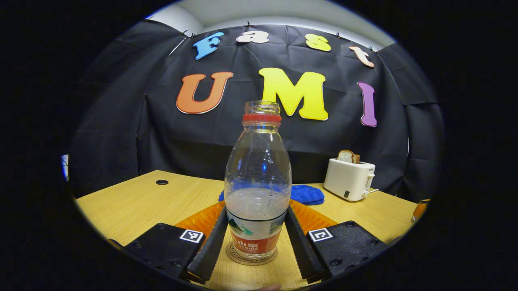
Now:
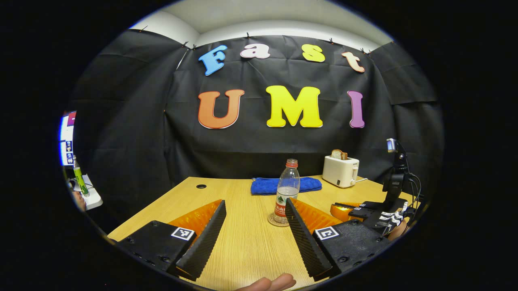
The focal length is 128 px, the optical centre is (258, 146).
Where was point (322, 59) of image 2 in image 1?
[327, 48]
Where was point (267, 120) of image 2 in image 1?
[256, 106]
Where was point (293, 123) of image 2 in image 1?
[289, 113]
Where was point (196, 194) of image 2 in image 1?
[149, 190]
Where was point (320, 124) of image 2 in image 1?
[325, 117]
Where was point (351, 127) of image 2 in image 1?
[362, 124]
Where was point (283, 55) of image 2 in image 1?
[283, 42]
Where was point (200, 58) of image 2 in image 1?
[195, 44]
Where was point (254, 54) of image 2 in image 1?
[251, 39]
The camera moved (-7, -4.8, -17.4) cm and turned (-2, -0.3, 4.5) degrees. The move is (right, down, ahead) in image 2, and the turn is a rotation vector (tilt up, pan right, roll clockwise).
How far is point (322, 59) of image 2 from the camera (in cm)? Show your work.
Same point in image 1: (327, 48)
Lens distortion: too large to triangulate
Estimated depth ≈ 64.8 cm
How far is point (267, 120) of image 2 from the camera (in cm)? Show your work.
Same point in image 1: (256, 106)
Lens distortion: too large to triangulate
Estimated depth ≈ 68.4 cm
